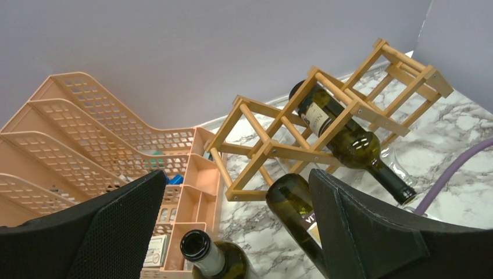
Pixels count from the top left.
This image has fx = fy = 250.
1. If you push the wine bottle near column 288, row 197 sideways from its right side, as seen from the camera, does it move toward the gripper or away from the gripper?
Toward the gripper.
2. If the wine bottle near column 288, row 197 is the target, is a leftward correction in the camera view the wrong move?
Yes.
